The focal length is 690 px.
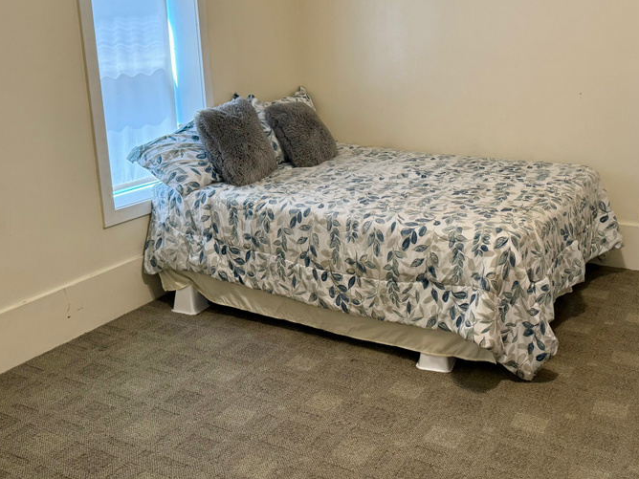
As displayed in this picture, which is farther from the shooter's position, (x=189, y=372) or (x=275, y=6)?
(x=275, y=6)

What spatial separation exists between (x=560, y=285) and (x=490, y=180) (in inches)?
24.5

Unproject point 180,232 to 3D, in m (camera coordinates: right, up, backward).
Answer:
(-0.63, 0.03, -3.21)

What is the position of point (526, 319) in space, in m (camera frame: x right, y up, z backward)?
(0.74, -0.29, -2.46)

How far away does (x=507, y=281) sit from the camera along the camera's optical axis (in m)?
2.41

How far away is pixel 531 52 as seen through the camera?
11.6 ft

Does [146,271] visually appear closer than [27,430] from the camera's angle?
No

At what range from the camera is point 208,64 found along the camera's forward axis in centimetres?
358

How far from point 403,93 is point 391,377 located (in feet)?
6.42

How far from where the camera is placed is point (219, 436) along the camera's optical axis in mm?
2329

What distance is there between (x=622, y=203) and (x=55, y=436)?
2.80m

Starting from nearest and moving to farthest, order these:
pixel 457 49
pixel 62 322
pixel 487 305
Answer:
pixel 487 305, pixel 62 322, pixel 457 49

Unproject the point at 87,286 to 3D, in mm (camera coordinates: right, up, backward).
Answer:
(-1003, -199, -3109)

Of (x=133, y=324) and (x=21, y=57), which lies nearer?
(x=21, y=57)

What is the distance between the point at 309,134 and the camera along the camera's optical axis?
3.65 m

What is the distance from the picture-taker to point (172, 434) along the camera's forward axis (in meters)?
2.36

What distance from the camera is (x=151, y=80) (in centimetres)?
343

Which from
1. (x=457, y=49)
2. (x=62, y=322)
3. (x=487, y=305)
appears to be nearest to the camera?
(x=487, y=305)

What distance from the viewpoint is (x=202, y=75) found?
3.56 m

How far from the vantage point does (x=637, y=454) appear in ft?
6.84

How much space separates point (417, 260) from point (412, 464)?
75 cm

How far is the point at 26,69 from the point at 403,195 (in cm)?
160

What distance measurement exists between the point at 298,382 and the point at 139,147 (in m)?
1.37
